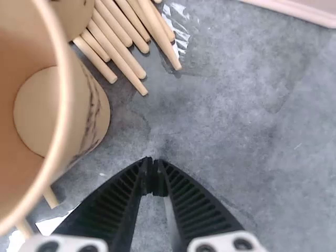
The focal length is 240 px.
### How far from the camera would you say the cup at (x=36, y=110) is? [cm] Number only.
14.3

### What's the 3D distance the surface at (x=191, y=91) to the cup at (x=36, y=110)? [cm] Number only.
9.4

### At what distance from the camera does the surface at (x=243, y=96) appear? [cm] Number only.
14.9

